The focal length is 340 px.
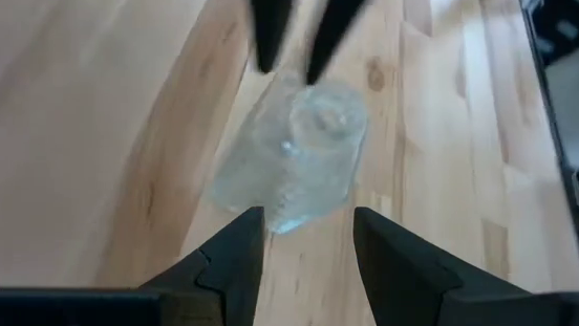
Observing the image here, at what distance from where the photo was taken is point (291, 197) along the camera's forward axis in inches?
8.36

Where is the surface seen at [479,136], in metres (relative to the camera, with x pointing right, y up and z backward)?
(0.187, 0.026, -0.335)

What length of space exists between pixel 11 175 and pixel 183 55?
118mm

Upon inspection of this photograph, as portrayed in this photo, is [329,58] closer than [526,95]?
Yes

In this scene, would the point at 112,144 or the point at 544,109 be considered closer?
the point at 112,144

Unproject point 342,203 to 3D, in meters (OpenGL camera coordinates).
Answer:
(0.036, -0.028, -0.230)

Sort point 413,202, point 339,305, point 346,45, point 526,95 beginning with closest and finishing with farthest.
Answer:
point 339,305
point 413,202
point 346,45
point 526,95

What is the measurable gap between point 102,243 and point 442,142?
0.899 feet

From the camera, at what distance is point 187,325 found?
0.040 m

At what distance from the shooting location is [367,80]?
0.960 ft

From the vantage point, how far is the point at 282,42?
10.2cm

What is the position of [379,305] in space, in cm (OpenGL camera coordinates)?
(2.3, -3.6, -8.6)

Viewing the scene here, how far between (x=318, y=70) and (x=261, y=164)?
11.8cm

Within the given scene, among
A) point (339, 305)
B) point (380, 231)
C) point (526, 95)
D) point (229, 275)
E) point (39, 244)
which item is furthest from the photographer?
point (526, 95)

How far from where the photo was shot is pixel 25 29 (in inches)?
7.13

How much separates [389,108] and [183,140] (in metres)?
0.178

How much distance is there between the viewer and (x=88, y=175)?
0.167 m

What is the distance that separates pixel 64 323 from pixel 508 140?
1.343 feet

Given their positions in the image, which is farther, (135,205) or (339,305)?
(339,305)

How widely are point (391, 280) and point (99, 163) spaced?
0.155 metres

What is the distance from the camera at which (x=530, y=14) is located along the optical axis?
1.723 ft

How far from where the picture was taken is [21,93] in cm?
16.8

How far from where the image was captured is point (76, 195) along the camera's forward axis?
0.161 m
